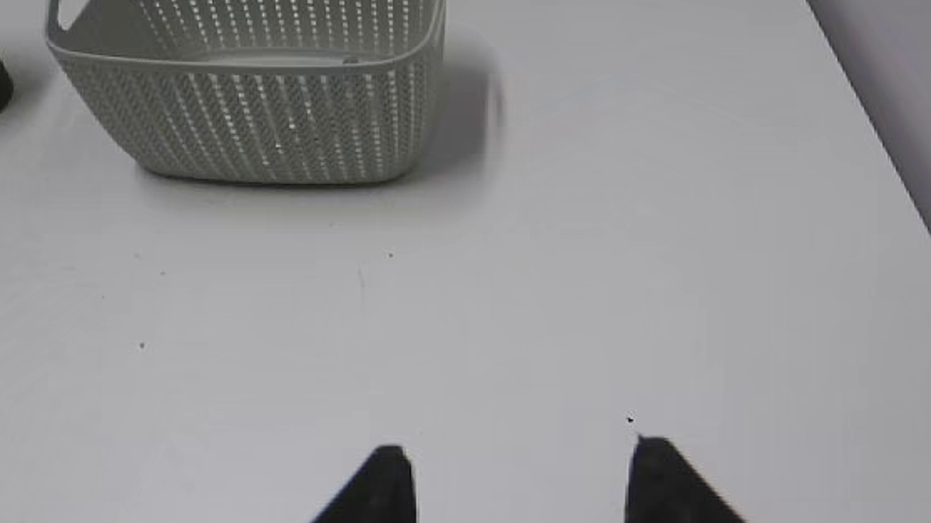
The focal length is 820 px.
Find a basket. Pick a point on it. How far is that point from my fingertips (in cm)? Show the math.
Where the fingertips would meet: at (526, 508), depth ≈ 12.1 cm
Basket: at (248, 67), depth ≈ 40.1 cm
Forward = object depth - fingertip depth = 40.1 - 12.1 = 28.0 cm
Right of the fingertips ≈ -13.8 cm
Down from the fingertips ≈ -15.6 cm
Straight-line distance = √(forward² + right² + down²) = √(28.0² + (-13.8)² + (-15.6)²) = 34.9 cm
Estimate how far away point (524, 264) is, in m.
0.45
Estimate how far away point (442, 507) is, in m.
0.36
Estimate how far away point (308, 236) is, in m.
0.46
